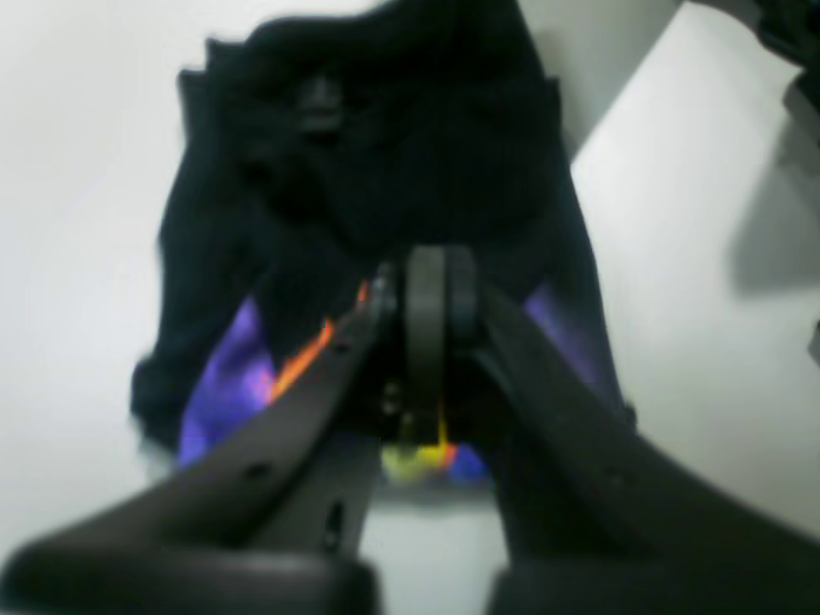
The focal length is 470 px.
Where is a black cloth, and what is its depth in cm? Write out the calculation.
Pixel: (315, 190)
Endpoints: (159, 235), (575, 198)
Size in the image = √((575 − 159)² + (235 − 198)²) = 418 px
Real size ≈ 22.6 cm
Distance from the camera = focal length × real size ÷ size in the image = 470 × 22.6 ÷ 418 = 25.4 cm
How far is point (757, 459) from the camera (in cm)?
26.9
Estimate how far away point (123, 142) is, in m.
0.258
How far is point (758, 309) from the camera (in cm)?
27.7
